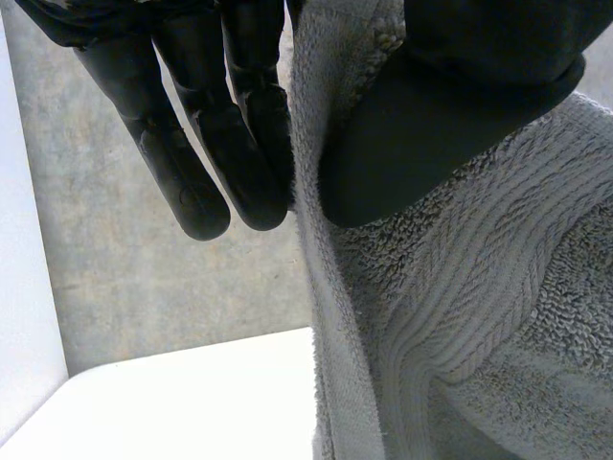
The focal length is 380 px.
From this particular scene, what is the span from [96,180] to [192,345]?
0.32 meters

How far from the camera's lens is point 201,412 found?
436mm

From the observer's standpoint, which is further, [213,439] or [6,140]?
[6,140]

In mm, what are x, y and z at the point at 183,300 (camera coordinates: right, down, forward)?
(-212, 115, 641)

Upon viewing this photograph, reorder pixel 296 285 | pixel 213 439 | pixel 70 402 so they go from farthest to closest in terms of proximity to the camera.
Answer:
pixel 296 285
pixel 70 402
pixel 213 439

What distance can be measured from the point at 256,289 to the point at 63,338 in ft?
1.04

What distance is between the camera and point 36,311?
539 millimetres

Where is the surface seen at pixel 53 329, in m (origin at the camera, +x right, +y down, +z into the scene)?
(-0.393, 0.149, 0.577)

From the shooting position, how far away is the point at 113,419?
17.59 inches

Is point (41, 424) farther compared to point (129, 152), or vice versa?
point (129, 152)

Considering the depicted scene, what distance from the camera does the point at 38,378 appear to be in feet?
1.69

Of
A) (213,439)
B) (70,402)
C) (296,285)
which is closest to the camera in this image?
(213,439)

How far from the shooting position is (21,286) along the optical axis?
0.51 m

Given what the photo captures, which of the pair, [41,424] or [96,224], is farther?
[96,224]

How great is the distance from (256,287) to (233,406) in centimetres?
24.7

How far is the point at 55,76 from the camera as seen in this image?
573 mm

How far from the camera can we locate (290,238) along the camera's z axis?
2.194 ft

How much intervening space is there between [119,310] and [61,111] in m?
0.33

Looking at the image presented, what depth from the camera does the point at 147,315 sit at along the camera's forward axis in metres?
0.63

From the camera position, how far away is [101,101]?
1.934 ft

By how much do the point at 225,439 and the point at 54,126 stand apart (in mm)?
528

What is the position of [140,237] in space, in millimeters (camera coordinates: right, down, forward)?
(-276, 7, 620)

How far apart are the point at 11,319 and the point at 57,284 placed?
12.7 cm
